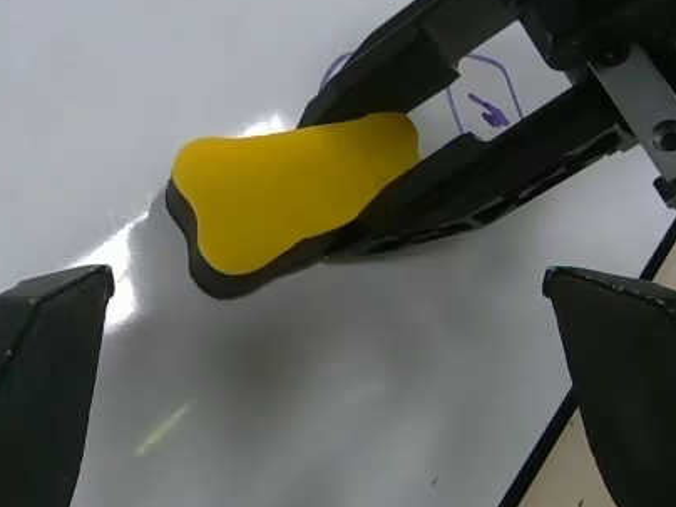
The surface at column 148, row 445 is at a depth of 14.4 centimeters.
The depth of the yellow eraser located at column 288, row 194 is 14.9 centimeters.
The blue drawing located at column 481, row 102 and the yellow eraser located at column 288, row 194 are 10.2 centimeters apart.
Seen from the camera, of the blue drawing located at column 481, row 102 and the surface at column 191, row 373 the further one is the blue drawing located at column 481, row 102.
